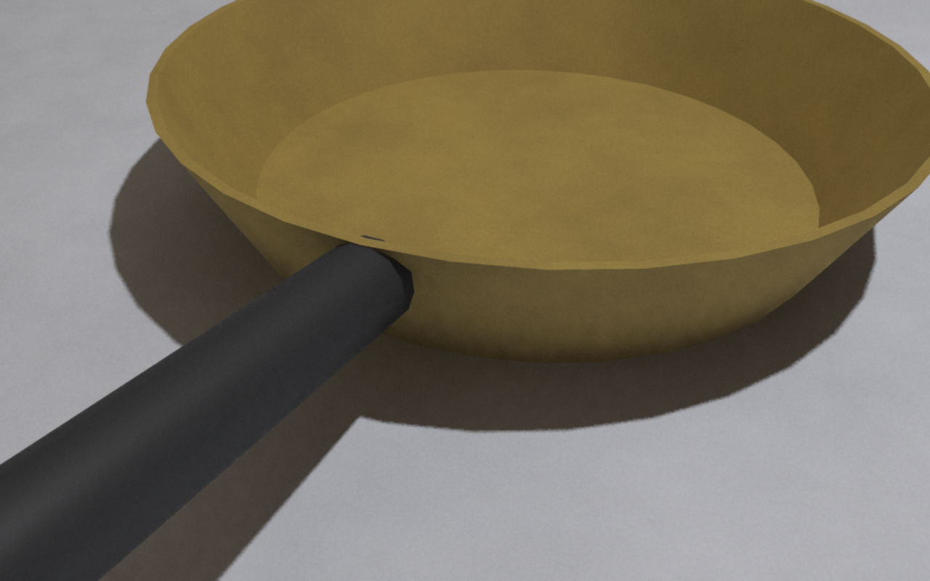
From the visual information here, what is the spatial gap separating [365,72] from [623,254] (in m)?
0.15

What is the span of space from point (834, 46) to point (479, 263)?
0.654 ft

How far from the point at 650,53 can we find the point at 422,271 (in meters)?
0.21

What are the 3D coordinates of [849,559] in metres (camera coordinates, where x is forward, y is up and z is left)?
(0.199, -0.056, -0.079)

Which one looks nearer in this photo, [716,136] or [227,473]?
[227,473]

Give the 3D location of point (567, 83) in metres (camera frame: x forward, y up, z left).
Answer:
(0.392, 0.084, -0.041)

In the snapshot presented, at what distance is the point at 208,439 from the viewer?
0.15 meters

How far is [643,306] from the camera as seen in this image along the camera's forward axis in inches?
8.83

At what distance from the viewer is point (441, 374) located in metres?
0.25

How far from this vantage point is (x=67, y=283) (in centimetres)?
27.9

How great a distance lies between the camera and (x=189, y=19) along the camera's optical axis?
1.518 ft

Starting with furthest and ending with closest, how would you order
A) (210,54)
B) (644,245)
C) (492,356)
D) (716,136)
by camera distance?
1. (716,136)
2. (210,54)
3. (644,245)
4. (492,356)

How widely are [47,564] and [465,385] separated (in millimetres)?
131

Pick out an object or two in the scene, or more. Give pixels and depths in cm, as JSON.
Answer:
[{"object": "pan", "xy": [483, 177], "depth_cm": 32.6}]

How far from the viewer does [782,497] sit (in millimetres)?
213

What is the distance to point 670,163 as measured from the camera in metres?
0.34

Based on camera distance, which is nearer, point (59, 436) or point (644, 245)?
point (59, 436)

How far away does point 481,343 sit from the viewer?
0.24 m
